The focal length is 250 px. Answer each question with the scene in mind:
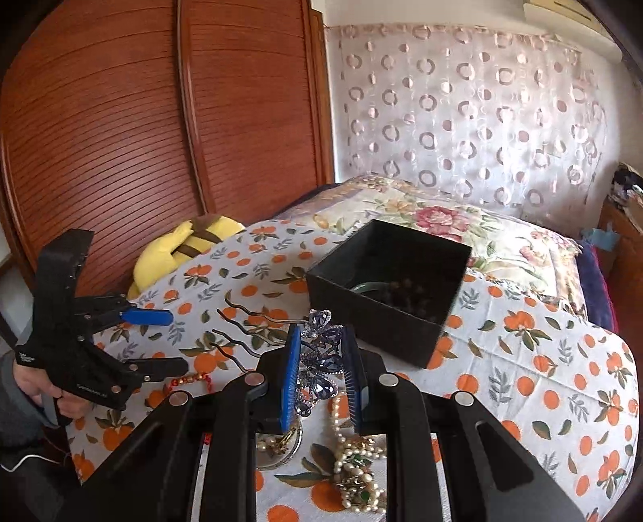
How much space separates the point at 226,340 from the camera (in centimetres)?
23.2

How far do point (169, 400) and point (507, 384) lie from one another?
0.785 ft

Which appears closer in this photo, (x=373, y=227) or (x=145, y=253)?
(x=373, y=227)

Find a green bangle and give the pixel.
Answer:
(364, 287)

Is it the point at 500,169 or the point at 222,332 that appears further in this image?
the point at 500,169

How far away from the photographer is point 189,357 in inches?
8.40

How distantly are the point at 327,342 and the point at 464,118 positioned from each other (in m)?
2.03

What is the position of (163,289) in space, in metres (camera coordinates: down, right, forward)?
(0.041, -0.234, 0.312)

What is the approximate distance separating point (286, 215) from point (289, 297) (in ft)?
2.42

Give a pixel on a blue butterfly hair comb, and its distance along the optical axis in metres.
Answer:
(322, 361), 0.117 metres

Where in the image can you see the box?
(374, 320)

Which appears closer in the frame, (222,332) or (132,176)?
(222,332)

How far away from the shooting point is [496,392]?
149 millimetres

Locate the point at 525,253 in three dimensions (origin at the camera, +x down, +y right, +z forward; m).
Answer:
(-0.040, 0.817, 0.750)

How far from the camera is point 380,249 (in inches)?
11.89

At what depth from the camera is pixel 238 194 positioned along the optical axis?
966 mm

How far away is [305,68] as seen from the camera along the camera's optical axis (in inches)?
39.56

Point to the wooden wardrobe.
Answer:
(120, 119)

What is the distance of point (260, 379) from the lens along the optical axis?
0.249 ft

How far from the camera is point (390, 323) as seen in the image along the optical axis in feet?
0.60

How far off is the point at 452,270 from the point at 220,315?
0.26 metres
